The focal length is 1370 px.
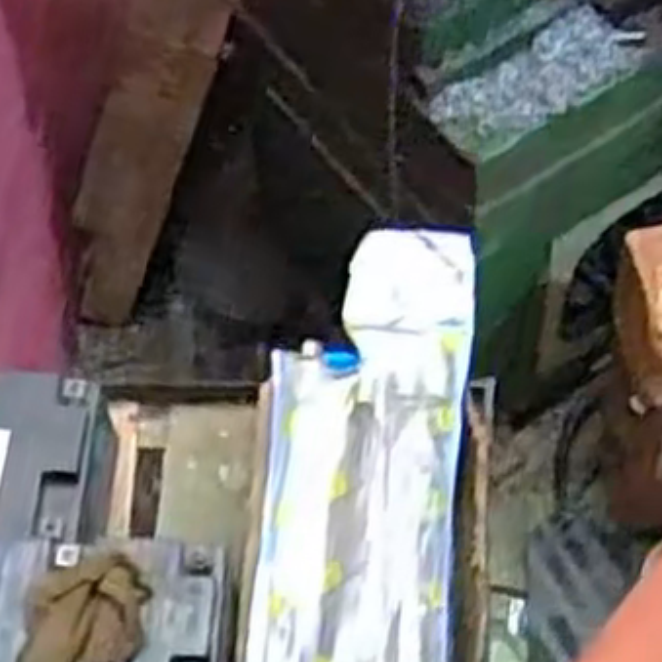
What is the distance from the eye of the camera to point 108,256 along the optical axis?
1.62 meters

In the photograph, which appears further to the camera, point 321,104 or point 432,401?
point 321,104

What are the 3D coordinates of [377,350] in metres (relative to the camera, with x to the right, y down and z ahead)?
(0.028, 0.012, 0.805)

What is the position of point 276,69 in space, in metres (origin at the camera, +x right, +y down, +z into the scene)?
(-0.056, -0.273, 1.447)

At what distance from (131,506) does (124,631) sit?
17.7 centimetres

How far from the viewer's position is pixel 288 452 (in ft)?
2.59

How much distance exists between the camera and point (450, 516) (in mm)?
749

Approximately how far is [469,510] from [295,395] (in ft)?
0.40

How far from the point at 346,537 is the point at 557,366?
0.94 m

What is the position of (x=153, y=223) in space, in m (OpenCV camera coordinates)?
(-0.206, -0.124, 1.614)

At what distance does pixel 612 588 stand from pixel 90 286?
70.8 centimetres

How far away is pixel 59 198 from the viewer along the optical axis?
5.074 feet

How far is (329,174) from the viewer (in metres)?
1.51

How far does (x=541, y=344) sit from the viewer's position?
64.71 inches

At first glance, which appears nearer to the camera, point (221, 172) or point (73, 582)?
point (73, 582)

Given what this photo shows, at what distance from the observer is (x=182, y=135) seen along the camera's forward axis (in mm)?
1538

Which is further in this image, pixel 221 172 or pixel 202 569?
pixel 221 172

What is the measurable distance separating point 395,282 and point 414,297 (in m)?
0.01

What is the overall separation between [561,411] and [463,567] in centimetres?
93.9

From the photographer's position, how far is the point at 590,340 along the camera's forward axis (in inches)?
64.87

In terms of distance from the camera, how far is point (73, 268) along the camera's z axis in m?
1.62

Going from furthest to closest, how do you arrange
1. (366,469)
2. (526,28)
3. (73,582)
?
(526,28)
(366,469)
(73,582)

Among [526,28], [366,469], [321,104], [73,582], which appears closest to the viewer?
[73,582]
